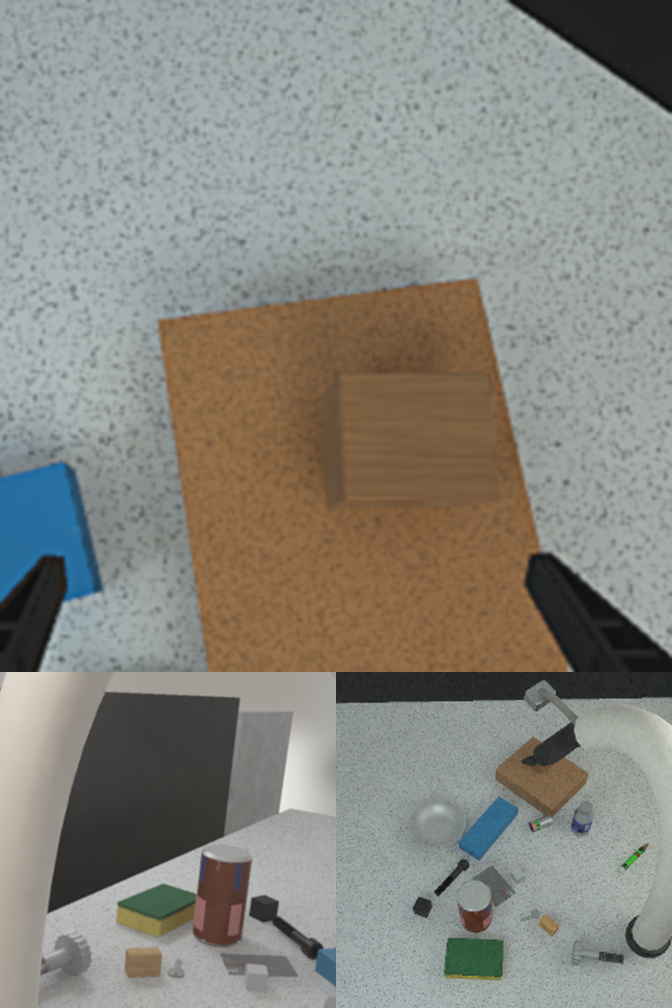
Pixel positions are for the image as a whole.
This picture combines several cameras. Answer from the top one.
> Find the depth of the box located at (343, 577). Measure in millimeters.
277 millimeters.
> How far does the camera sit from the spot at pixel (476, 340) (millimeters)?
321 millimeters.
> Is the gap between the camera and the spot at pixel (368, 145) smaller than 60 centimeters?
Yes.
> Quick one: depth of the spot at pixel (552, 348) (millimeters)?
373 millimeters.
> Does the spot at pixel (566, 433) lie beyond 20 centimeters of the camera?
Yes.
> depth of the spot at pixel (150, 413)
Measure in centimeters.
32.5 centimeters.
